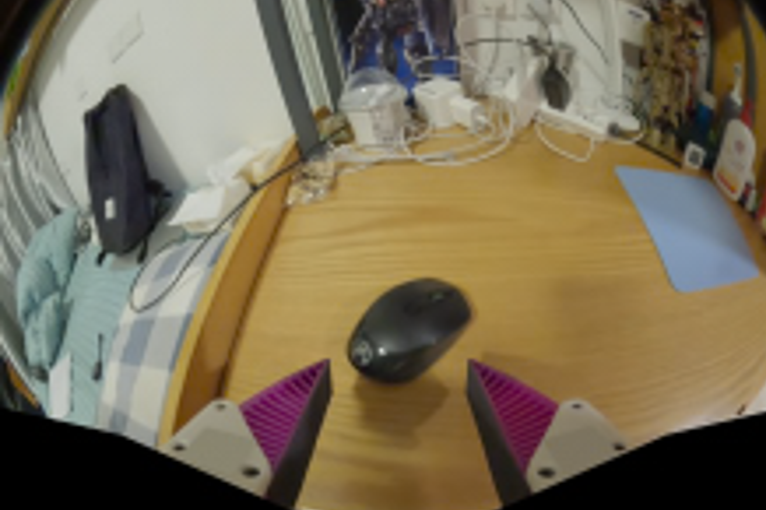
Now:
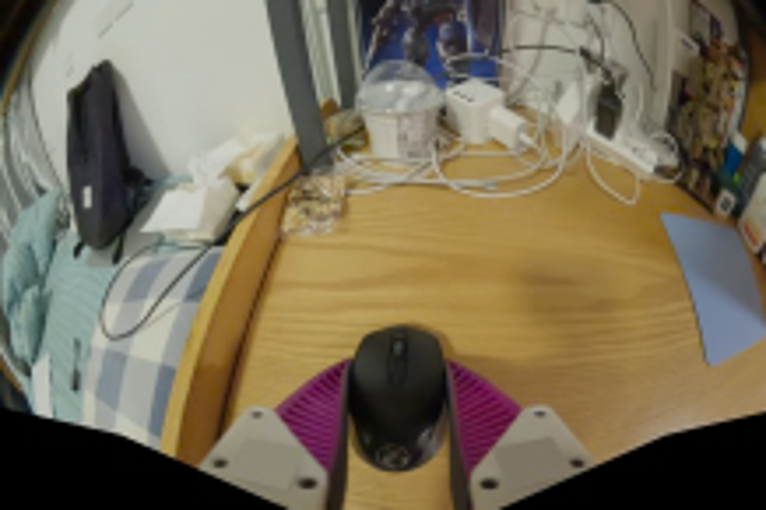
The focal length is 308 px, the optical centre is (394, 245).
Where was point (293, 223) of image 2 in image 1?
[295, 196]
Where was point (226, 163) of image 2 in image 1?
[240, 166]
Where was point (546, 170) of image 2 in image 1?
[497, 141]
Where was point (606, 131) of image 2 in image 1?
[556, 104]
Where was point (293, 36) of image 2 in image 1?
[286, 57]
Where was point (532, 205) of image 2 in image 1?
[485, 168]
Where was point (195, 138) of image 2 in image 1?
[209, 151]
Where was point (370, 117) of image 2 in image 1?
[351, 115]
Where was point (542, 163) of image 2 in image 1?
[493, 136]
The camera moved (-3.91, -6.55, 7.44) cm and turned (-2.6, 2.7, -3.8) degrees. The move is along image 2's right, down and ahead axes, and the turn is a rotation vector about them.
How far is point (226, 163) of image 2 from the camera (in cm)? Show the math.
Match in image 1: (240, 166)
Lens distortion: too large to triangulate
Depth by eye ≈ 45.7 cm
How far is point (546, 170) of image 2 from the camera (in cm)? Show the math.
Match in image 1: (497, 141)
Lens distortion: too large to triangulate
Depth by eye ≈ 33.1 cm
